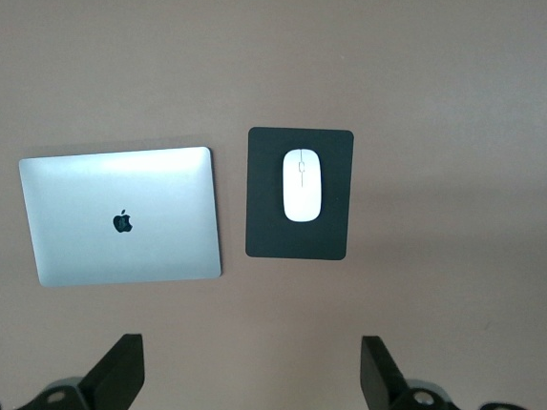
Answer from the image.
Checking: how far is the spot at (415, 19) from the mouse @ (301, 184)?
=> 30.1 cm
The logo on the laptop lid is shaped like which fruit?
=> apple
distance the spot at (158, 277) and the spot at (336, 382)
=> 35.7 cm
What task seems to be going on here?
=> tidying or arranging desk items
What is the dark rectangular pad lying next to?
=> a closed laptop
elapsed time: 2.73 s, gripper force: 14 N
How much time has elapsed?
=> 2.73 s
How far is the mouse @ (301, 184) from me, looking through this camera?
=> 56.6 cm
